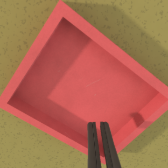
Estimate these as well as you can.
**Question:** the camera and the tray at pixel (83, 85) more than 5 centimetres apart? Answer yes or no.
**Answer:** yes

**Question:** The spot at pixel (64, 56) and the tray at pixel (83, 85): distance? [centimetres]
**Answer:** 2.4 centimetres

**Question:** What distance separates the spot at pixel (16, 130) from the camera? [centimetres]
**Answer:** 12.7 centimetres

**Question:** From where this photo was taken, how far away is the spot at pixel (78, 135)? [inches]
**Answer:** 4.8 inches

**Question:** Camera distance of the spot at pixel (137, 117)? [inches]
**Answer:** 4.6 inches

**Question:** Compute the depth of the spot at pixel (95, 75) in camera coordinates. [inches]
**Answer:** 4.2 inches

